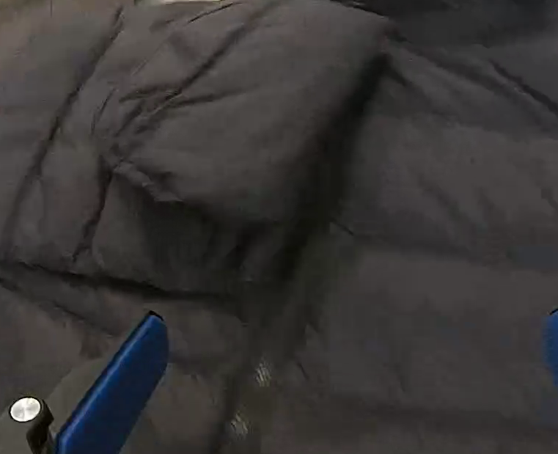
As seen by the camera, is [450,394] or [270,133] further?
[270,133]

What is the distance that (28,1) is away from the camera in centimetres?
35.7

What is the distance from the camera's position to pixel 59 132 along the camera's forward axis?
243 mm

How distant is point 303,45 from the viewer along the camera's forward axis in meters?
0.198

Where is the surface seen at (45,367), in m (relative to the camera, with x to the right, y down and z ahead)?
(-0.100, 0.060, 0.167)

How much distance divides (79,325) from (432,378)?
14.1cm

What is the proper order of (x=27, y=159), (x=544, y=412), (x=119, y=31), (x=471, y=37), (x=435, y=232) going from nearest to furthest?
(x=544, y=412) < (x=435, y=232) < (x=471, y=37) < (x=27, y=159) < (x=119, y=31)

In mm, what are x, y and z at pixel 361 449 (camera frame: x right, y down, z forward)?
(24, 73, 134)

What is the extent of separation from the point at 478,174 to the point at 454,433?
0.105 meters

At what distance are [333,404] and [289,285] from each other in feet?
0.163

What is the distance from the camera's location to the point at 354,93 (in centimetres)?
20.1

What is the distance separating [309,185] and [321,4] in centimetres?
10.1

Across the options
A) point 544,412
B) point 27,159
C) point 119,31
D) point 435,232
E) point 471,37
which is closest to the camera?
point 544,412

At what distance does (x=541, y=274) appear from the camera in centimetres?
14.7

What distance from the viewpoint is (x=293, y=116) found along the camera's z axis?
0.185 meters

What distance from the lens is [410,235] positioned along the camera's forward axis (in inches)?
6.76

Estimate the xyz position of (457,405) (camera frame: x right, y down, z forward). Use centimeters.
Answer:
(5.7, 6.1, 13.4)

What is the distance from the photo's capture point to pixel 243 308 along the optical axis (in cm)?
17.3

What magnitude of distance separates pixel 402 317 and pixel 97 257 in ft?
0.435

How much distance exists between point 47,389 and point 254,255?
0.348 feet

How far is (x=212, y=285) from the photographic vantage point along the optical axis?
0.180m

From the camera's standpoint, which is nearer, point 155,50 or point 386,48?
point 386,48

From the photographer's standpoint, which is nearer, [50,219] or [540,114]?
[540,114]
